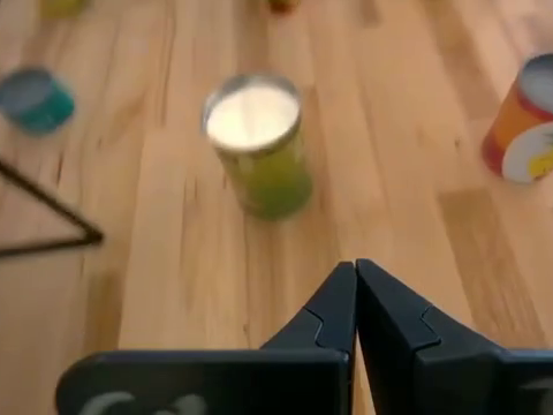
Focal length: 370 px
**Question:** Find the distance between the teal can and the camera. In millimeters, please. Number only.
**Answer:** 362

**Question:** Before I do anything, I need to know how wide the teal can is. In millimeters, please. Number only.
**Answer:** 78

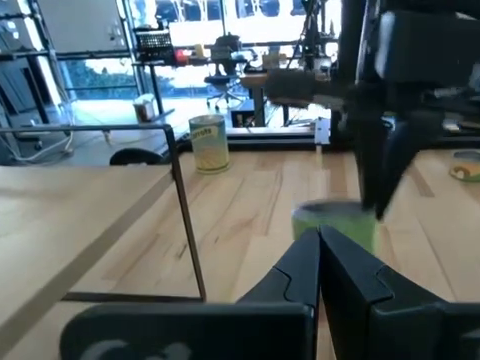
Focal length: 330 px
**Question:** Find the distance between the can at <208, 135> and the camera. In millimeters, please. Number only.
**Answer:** 592

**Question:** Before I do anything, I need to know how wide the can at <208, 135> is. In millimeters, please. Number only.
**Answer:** 63

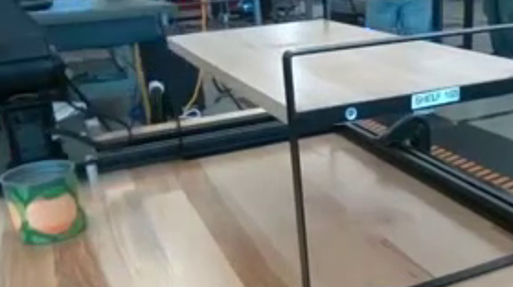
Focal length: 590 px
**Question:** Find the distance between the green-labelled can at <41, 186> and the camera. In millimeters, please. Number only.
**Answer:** 523

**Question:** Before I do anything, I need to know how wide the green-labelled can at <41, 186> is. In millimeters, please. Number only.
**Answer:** 60

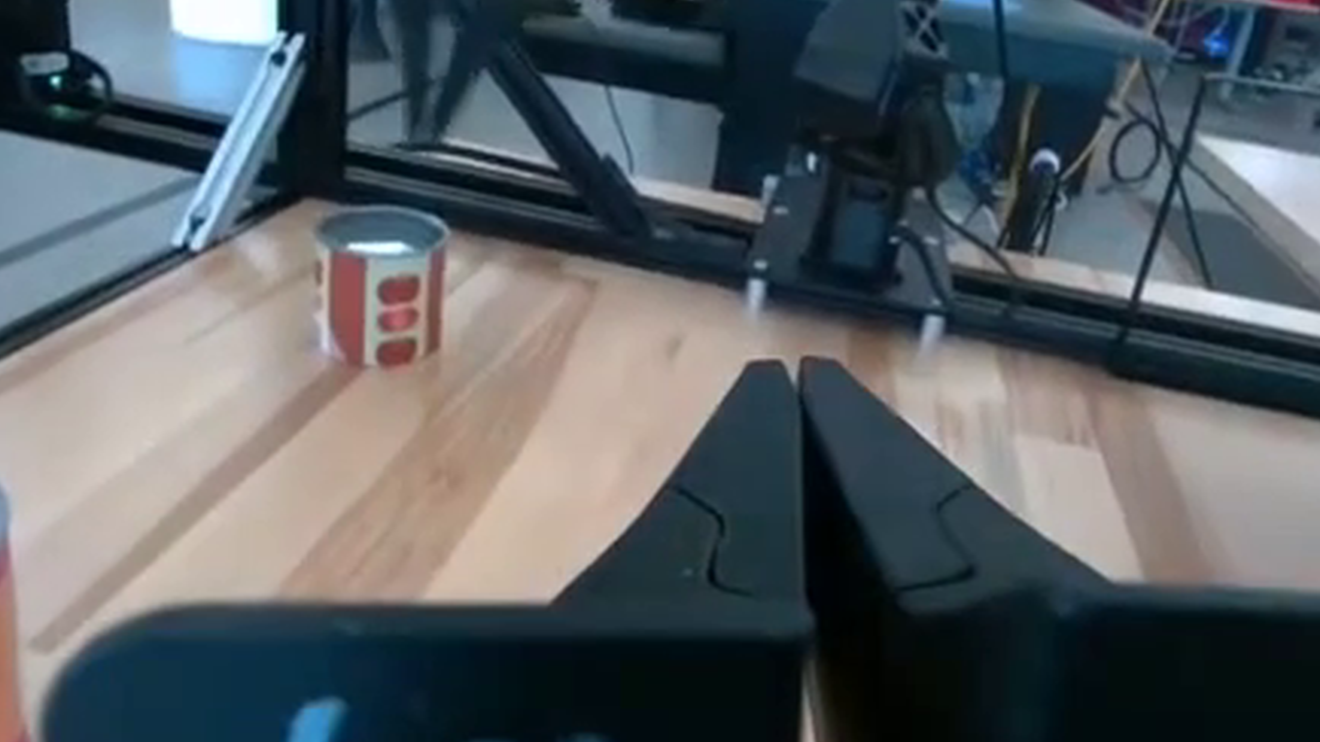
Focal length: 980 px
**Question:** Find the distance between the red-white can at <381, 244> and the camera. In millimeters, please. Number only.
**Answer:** 478

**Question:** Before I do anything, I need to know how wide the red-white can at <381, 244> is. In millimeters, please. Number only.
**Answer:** 56

